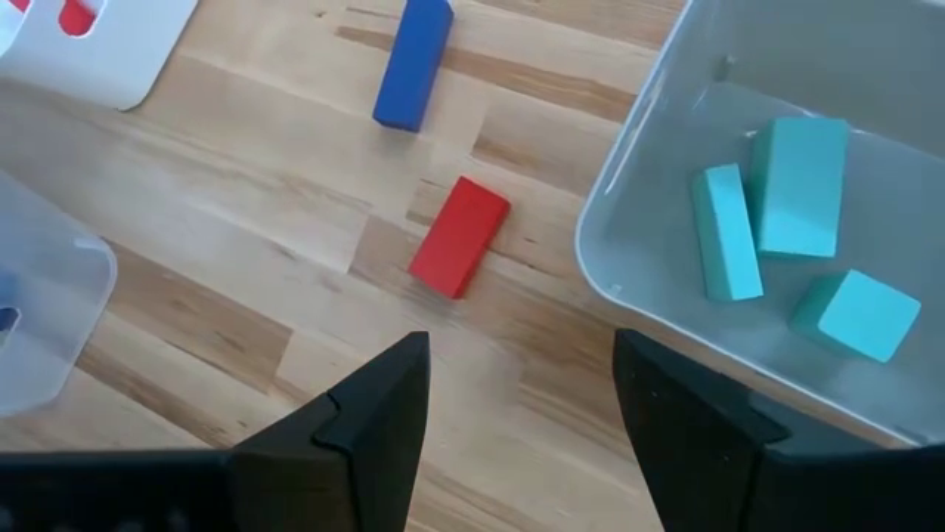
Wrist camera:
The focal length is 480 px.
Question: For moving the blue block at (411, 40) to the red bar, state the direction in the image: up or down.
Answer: Down

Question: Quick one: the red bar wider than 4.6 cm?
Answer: No

